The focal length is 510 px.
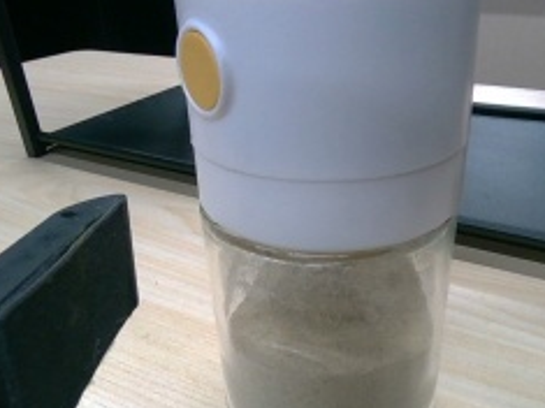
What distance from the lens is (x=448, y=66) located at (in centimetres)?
8.7

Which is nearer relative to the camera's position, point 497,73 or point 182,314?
point 182,314

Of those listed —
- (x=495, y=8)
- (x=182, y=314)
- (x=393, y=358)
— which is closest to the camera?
(x=393, y=358)

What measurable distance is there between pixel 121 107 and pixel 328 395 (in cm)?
36.1

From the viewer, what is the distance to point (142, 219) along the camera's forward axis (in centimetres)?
28.4

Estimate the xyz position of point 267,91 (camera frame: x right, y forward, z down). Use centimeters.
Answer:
(-0.1, 8.5, -1.9)

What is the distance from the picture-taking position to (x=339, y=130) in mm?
86

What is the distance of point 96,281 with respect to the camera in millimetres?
84

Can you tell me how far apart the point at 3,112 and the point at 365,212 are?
1.535 feet

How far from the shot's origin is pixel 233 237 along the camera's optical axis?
107 mm

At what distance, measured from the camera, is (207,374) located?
0.603 feet

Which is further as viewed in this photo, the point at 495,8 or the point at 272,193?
the point at 495,8

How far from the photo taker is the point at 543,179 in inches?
11.33

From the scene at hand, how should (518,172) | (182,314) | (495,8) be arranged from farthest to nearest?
(495,8) → (518,172) → (182,314)

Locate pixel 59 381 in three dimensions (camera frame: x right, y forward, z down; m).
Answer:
(-0.030, 0.074, 0.025)

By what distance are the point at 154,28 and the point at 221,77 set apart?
4.934 ft

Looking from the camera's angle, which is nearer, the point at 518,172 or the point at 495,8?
the point at 518,172

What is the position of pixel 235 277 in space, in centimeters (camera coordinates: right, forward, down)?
(-0.8, 11.4, 1.6)

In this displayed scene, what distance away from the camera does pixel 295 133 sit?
0.087m

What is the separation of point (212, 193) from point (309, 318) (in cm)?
3.4

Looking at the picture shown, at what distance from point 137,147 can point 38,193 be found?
6.7cm

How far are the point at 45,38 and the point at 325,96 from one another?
1.633 meters

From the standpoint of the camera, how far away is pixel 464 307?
0.669 ft
